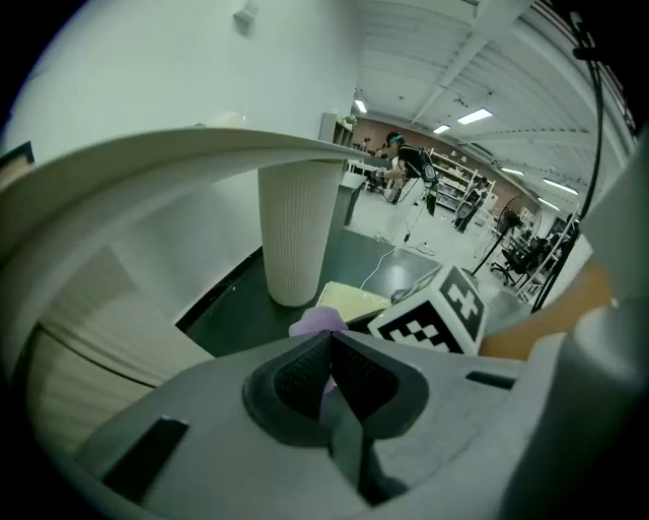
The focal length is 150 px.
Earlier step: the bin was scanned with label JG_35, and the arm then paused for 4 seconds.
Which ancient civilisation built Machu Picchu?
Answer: The Inca
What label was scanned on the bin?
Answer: JG_35
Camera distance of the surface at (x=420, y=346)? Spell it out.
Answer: Ten centimetres
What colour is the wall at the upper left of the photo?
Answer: The wall is white.
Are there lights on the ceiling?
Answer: Yes, several are lit.
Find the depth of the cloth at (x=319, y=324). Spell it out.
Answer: Twenty-three centimetres
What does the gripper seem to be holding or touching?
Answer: It seems to be at a soft purple item, which shows between and just beyond its dark fingertips.
